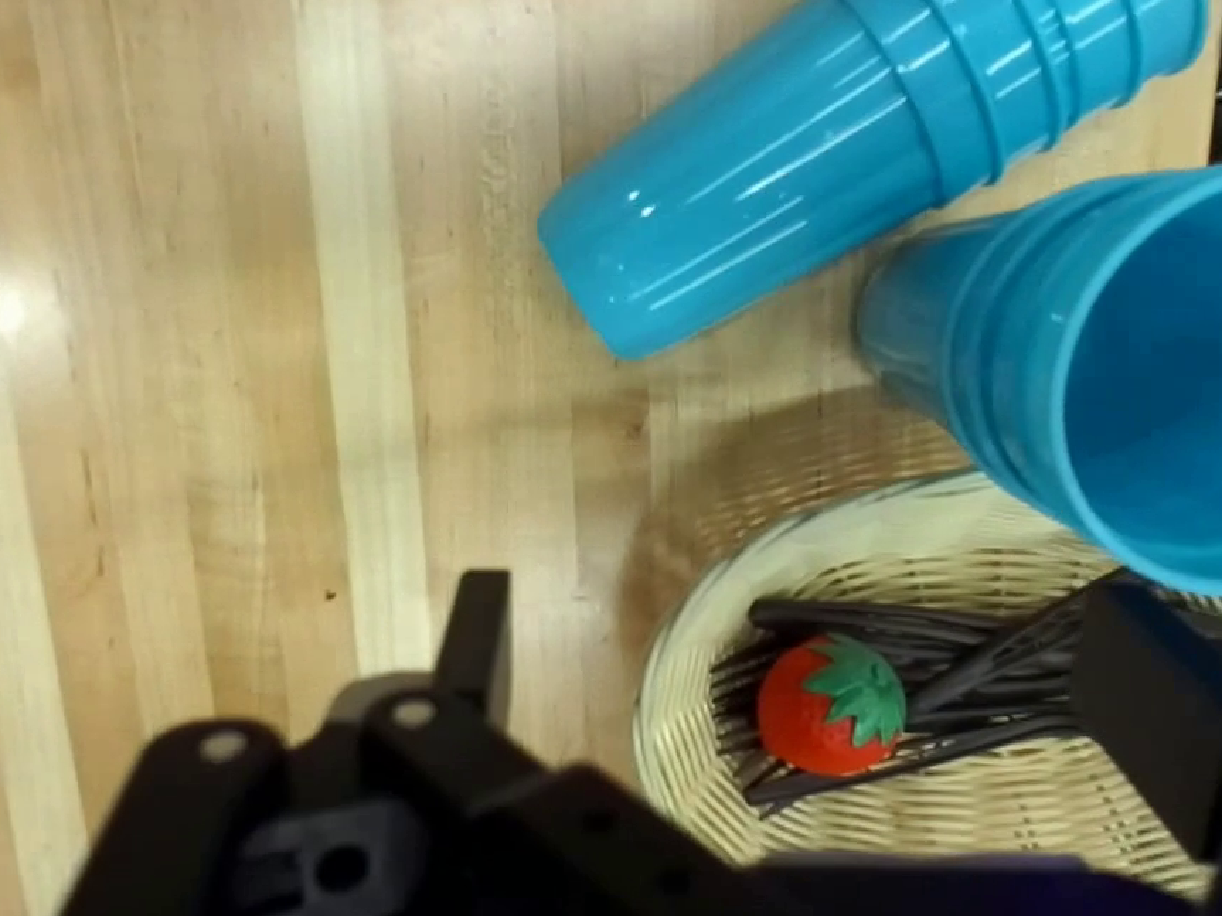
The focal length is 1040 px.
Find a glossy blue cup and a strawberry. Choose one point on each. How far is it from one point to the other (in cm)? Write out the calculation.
Glossy blue cup: at (1190, 343), depth: about 25.7 cm
Strawberry: at (830, 694), depth: about 32.1 cm
Gap across the image: about 12.4 cm
Depth gap = 32.1 - 25.7 = 6.4 cm
Straight-line distance = sqrt(gap across the image^2 + depth gap^2) = sqrt(12.4^2 + 6.4^2) = 14.0 cm
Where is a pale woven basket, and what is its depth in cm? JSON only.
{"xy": [938, 541], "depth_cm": 35.2}
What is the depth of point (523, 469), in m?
0.354
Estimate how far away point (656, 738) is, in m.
0.342
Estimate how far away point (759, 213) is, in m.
0.271
